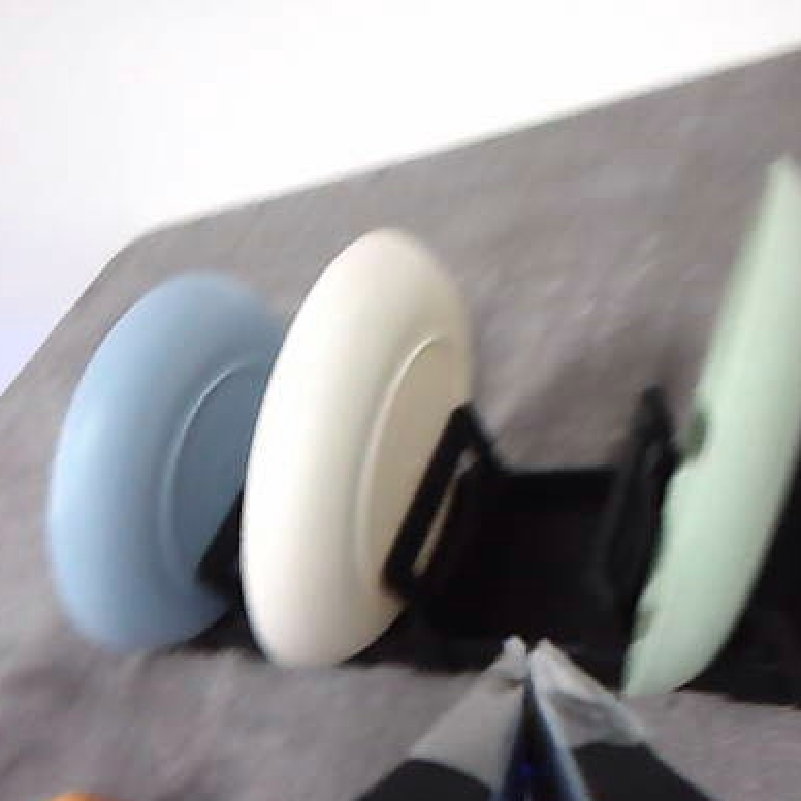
The gripper's remaining advance to be level with the plate at (164, 411) is 11.1 inches.
Horizontally, the plate at (164, 411) is offset from the gripper to the left.
